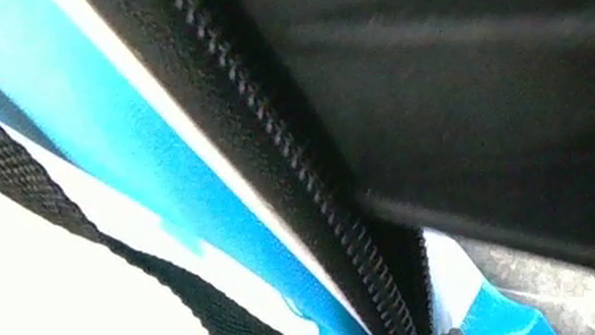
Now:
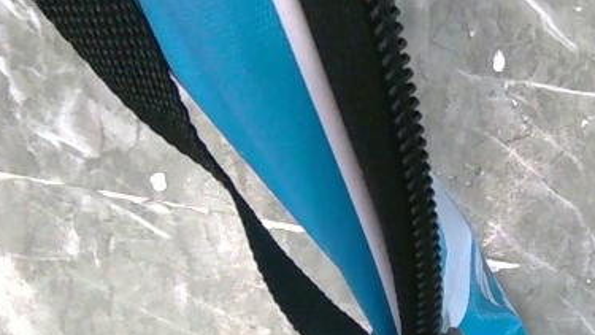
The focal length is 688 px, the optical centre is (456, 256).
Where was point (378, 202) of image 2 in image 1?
moved
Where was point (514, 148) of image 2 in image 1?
out of view
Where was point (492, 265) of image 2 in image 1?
out of view
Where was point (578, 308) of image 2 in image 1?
out of view
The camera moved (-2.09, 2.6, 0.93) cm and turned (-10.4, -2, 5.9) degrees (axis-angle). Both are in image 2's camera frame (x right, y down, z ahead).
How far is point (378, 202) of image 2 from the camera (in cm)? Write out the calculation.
In image 1: it moved, so can't triangulate
Estimated depth ≈ 9.1 cm
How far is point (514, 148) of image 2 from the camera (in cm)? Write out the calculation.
In image 1: out of view, so can't triangulate
Estimated depth ≈ 29.1 cm
